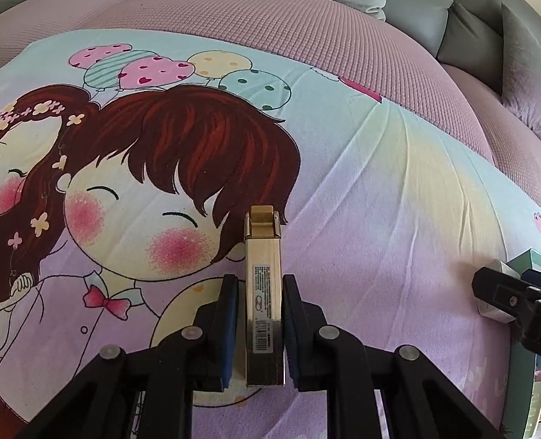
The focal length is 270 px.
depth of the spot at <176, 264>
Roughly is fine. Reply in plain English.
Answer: The spot at <176, 264> sits 12 centimeters from the camera.
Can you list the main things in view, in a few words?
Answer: Slim gold box, black gripper, cartoon sheet, cushions, green container edge
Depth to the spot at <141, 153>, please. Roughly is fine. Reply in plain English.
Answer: From the viewpoint of this photo, the spot at <141, 153> is 14 centimeters away.
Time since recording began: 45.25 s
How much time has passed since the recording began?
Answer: 45.25 seconds have passed since the recording began.
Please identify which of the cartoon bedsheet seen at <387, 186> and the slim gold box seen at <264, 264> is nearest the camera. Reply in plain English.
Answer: Comparing how far the cartoon bedsheet seen at <387, 186> and the slim gold box seen at <264, 264> are from the camera, the nearer is the slim gold box.
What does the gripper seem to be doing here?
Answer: It seems to be picking up or putting down a slim gold box on a printed sheet.
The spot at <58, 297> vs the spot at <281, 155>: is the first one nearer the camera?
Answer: yep
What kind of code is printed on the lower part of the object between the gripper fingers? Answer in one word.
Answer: Barcode
